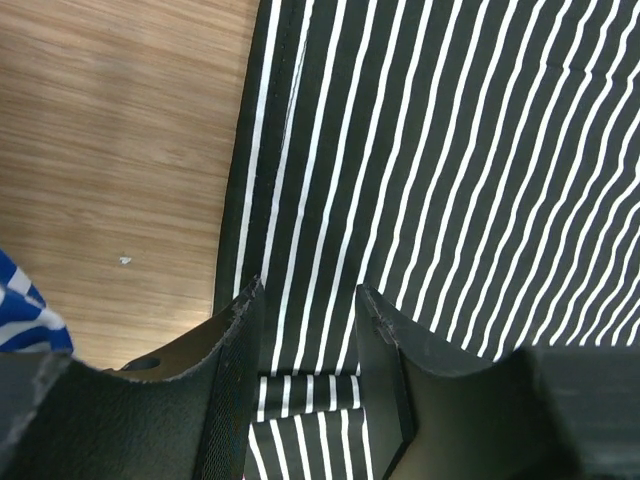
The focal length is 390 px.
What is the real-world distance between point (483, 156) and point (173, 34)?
0.120m

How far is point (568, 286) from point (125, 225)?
19.6cm

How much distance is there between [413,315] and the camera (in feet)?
0.578

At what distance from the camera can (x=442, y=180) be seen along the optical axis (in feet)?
0.513

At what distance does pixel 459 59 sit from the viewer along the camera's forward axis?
0.140 m

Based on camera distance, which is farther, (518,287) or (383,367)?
(518,287)

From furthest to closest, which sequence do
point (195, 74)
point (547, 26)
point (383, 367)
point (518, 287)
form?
point (518, 287), point (547, 26), point (195, 74), point (383, 367)

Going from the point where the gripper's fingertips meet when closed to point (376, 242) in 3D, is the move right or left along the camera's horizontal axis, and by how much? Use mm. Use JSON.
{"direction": "right", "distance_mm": 26}

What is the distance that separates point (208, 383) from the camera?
0.205 feet

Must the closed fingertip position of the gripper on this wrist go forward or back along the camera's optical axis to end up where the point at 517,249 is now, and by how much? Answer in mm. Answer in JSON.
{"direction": "forward", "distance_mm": 26}

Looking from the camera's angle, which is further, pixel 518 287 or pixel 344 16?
pixel 518 287

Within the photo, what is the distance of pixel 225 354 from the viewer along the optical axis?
0.273 ft

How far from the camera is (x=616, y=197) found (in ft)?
0.571

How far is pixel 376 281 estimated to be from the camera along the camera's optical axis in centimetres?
16.6

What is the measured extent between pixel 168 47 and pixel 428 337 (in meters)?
0.111

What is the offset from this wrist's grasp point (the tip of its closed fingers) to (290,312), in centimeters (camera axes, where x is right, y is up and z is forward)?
(-0.9, -1.0, 1.0)

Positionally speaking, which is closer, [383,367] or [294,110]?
[383,367]

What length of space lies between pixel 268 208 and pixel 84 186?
6.1 centimetres

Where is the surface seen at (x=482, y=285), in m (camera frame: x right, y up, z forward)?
(0.074, -0.020, 0.178)

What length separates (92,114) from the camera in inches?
4.75

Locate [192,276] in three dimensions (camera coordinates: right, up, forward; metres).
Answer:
(-0.048, -0.013, 0.146)

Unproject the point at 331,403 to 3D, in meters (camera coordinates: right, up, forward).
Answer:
(0.005, -0.074, 0.180)

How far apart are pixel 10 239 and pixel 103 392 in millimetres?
125

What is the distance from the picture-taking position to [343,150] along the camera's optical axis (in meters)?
0.141

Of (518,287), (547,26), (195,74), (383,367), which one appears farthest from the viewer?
(518,287)

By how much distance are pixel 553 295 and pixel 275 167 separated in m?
0.148

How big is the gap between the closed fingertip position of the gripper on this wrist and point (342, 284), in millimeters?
17
